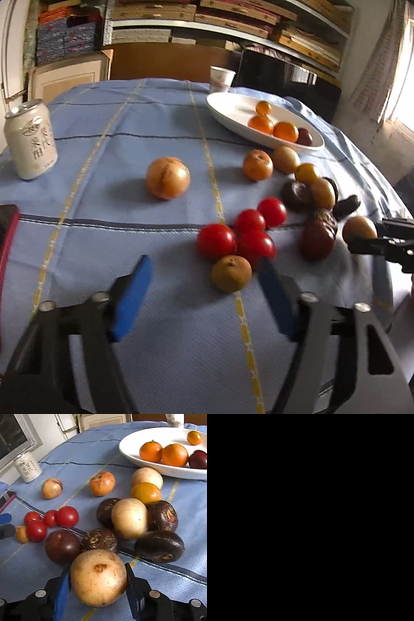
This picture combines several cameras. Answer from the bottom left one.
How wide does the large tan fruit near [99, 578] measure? 4.2 cm
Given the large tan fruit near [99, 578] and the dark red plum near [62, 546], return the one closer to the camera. the large tan fruit
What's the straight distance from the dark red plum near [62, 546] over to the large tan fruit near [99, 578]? 6.6 cm
